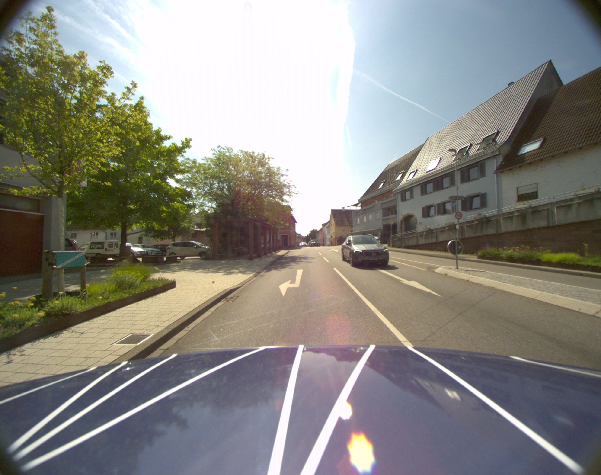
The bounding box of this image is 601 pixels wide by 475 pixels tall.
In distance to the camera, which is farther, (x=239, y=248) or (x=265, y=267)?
(x=239, y=248)

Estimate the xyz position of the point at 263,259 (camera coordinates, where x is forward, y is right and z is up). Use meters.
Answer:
(16.31, -2.99, -1.49)

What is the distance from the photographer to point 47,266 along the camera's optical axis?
3593mm

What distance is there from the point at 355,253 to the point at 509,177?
1661 centimetres

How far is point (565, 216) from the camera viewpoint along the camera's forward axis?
35.5 feet

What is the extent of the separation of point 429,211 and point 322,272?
2185 cm

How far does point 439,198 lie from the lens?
934 inches

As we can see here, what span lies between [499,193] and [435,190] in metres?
6.75

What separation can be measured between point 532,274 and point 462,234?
830 cm

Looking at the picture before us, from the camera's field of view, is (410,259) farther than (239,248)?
No

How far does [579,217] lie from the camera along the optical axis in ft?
33.9

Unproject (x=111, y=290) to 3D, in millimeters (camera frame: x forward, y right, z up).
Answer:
(4521, -4076, -1073)

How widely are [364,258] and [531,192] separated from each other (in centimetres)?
1625

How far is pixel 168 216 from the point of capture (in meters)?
11.4

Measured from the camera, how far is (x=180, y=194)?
14588 mm

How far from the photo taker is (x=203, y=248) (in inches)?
687

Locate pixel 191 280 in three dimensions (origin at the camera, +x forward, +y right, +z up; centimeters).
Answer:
(818, -427, -157)

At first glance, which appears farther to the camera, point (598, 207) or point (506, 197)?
point (506, 197)

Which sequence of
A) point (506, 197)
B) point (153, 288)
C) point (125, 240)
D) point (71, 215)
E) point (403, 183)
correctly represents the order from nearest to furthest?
point (153, 288), point (71, 215), point (506, 197), point (403, 183), point (125, 240)

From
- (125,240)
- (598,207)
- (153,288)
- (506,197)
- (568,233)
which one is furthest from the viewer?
(125,240)

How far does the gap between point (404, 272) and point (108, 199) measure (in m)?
15.2

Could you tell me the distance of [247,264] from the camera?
43.0ft

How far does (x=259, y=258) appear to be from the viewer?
16047 millimetres
